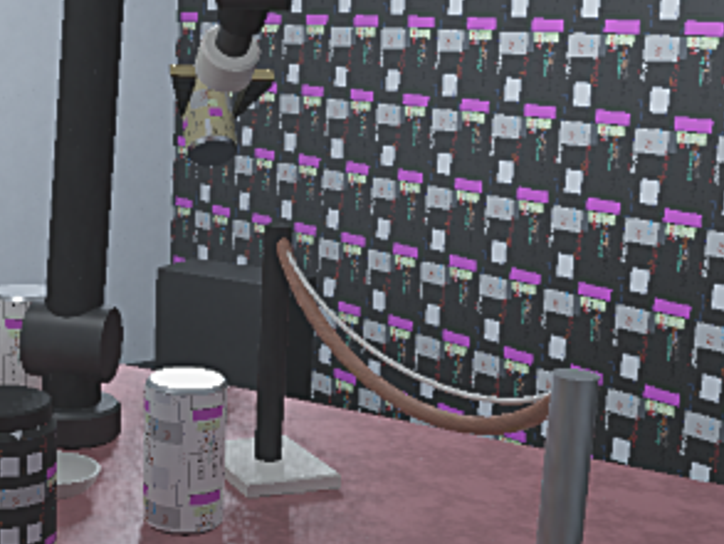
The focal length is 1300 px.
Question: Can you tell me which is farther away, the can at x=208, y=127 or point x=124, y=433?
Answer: the can at x=208, y=127

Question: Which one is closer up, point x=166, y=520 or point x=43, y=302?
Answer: point x=166, y=520

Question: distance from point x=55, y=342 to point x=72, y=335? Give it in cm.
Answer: 1.9 cm

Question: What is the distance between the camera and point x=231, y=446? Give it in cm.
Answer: 120.2 cm

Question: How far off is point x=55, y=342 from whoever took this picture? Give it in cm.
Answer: 119.2 cm

